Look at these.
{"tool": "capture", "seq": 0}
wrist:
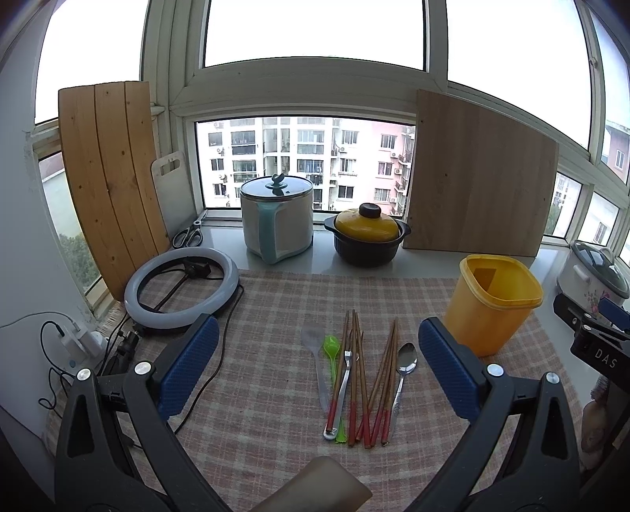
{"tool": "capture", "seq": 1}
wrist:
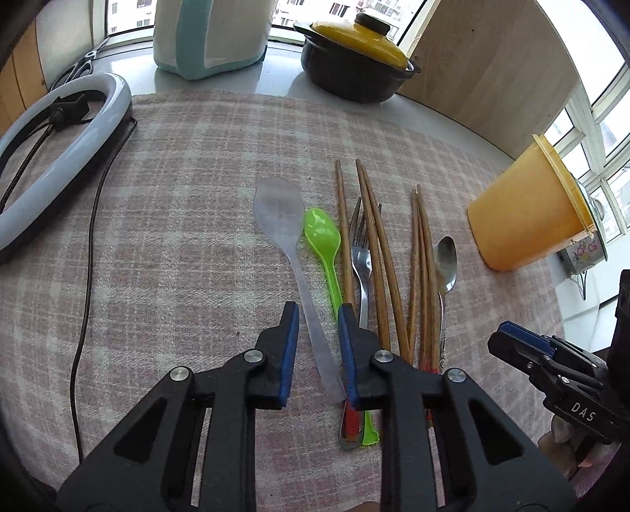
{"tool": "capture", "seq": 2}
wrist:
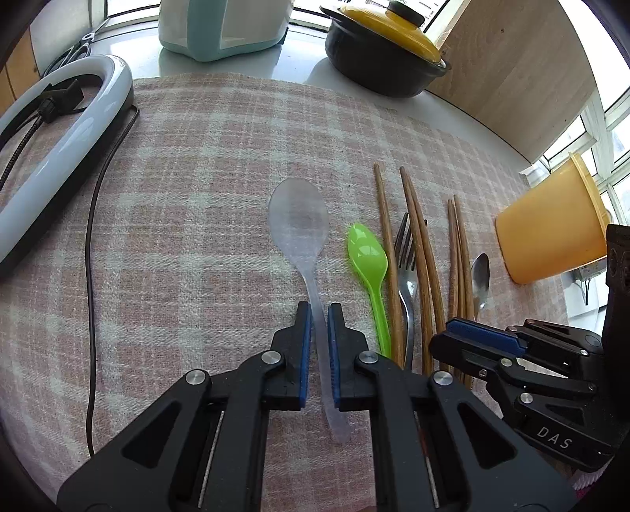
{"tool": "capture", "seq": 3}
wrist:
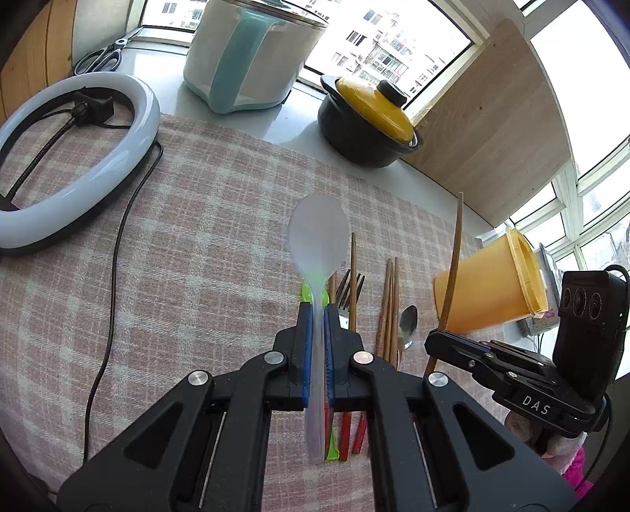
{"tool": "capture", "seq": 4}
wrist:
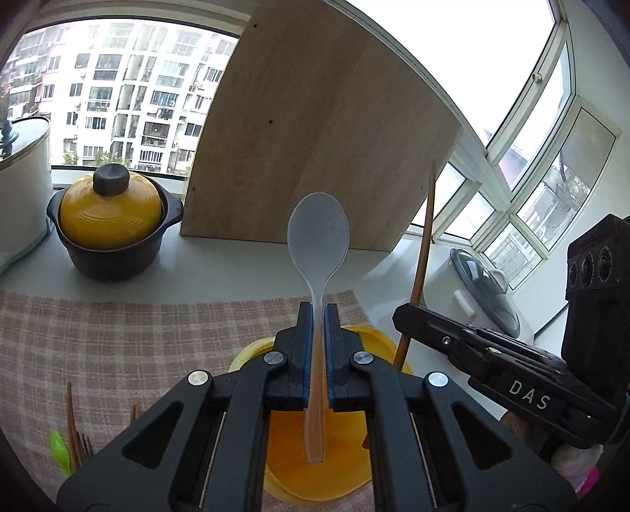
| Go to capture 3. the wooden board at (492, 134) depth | 38.9 centimeters. |
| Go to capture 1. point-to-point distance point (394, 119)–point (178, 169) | 29.2 centimeters. |
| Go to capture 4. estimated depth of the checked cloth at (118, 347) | 18.1 centimeters. |
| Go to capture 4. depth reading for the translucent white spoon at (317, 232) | 13.8 centimeters. |
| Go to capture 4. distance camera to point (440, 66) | 43.6 centimeters. |
